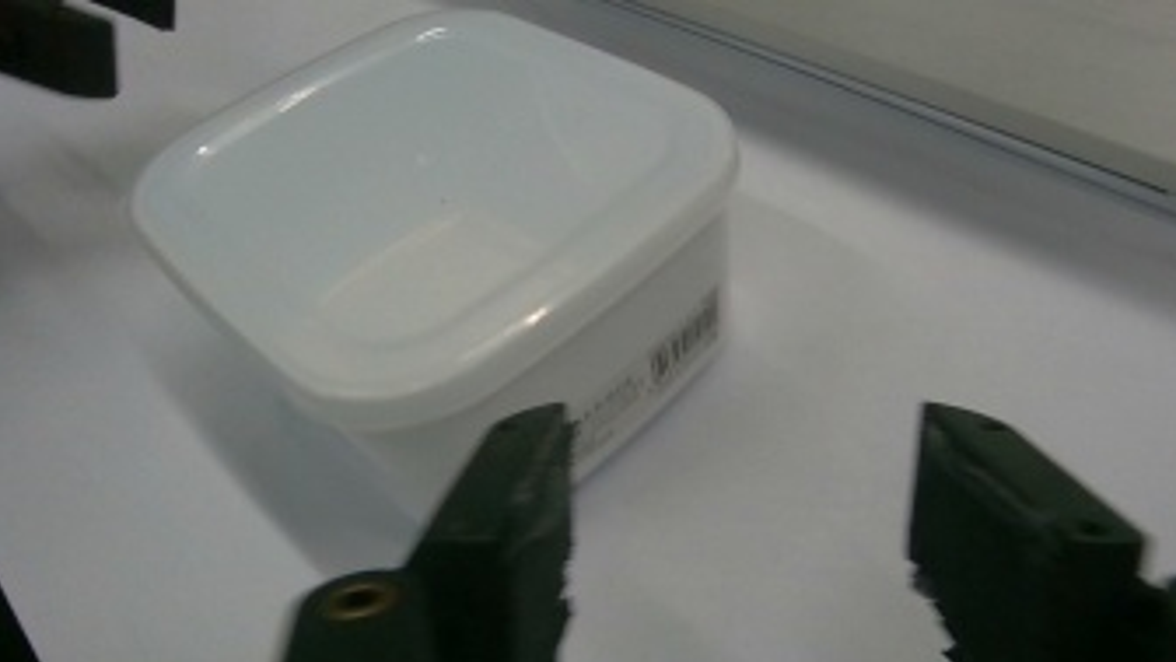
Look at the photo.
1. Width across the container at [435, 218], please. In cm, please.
approximately 12.9 centimetres
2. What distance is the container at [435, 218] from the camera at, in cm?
approximately 16.7 centimetres
